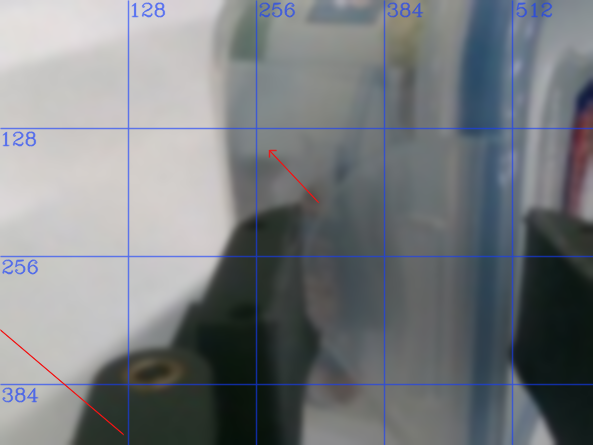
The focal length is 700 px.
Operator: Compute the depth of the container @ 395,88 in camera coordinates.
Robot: 11.1 cm
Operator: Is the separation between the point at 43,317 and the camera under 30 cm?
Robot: Yes
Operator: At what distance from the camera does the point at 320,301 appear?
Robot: 13.4 cm
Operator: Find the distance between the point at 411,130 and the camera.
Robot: 10.8 cm
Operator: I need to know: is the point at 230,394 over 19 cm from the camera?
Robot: No
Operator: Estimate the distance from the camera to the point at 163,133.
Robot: 21.4 cm
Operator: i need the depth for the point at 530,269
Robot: 10.4 cm
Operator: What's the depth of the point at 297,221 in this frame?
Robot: 11.8 cm
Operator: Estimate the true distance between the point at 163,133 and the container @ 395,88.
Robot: 11.7 cm
